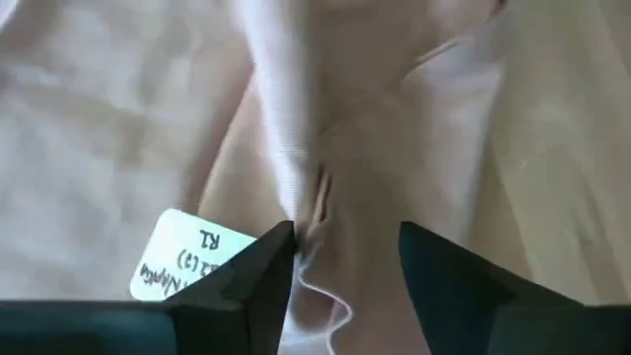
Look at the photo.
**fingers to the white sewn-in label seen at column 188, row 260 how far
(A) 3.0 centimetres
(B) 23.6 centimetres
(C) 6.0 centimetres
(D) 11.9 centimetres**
C

